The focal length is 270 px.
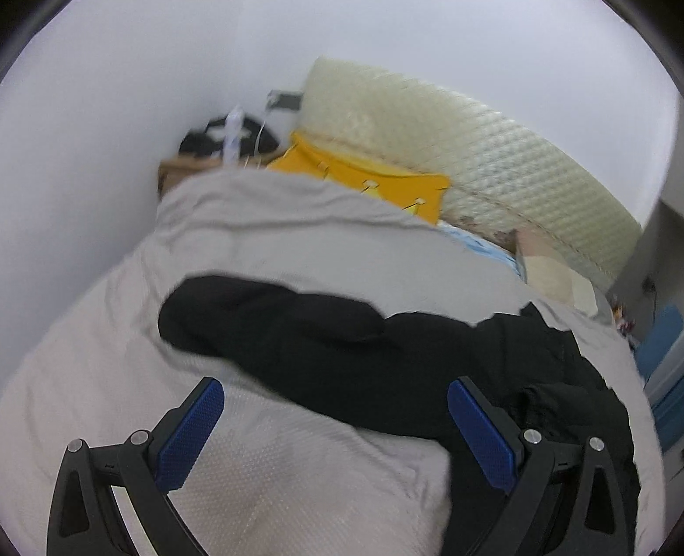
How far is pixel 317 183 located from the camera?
0.731 m

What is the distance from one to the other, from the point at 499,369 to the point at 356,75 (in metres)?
1.034

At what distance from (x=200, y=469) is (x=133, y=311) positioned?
0.868 ft

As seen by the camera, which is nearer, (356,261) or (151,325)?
(151,325)

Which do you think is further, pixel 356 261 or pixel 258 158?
pixel 258 158

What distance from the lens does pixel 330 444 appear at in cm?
26.6

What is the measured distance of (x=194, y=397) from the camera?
8.4cm

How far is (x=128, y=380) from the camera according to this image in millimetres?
244

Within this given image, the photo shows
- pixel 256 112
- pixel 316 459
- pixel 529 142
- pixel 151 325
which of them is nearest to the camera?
pixel 316 459

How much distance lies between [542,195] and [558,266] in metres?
0.299

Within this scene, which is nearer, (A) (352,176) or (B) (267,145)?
(A) (352,176)

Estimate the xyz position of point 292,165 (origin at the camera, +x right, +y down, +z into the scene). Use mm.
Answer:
(-164, -378, 835)

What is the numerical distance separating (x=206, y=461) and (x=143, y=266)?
381 mm

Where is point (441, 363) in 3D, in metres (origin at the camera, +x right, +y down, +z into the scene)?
(0.130, 0.109, 0.320)

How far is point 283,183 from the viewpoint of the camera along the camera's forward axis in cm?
67.7

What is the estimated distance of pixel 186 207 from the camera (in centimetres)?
54.8

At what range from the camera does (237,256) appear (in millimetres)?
489

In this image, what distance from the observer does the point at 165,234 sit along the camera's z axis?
500mm

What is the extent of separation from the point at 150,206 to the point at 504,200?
56.74 inches

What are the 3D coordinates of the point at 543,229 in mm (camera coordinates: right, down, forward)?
(854, -226, 899)

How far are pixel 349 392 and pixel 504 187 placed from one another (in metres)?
1.004

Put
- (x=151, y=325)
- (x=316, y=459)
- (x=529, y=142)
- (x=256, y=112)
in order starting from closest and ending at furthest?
(x=316, y=459), (x=151, y=325), (x=529, y=142), (x=256, y=112)

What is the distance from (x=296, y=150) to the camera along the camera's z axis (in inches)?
35.04
